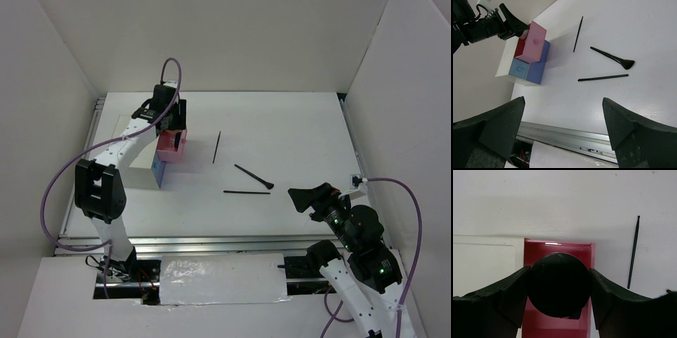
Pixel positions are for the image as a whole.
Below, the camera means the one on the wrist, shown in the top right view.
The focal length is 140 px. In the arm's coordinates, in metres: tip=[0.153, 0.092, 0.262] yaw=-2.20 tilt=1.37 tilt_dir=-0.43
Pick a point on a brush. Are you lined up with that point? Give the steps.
Brush: at (612, 58)
Spot straight below the gripper: (644, 123)
Error right in the image ≈ -0.047 m
Error up in the image ≈ 0.195 m
Image right, in the arm's axes = (cos(yaw), sin(yaw)) = (cos(-2.20), sin(-2.20)) = (-0.589, -0.808)
Image up, in the arm's axes = (-sin(yaw), cos(yaw)) = (0.808, -0.589)
Move = error right × image right + error up × image up = -0.047 × (-0.589, -0.808) + 0.195 × (0.808, -0.589) = (0.185, -0.077) m
Goal = tip + move = (0.153, 0.092) + (0.185, -0.077) = (0.338, 0.015) m
Distance to move = √(0.185² + (-0.077)²) = 0.200 m
Lined up (within 0.02 m)? 0.200 ≥ 0.02, so no
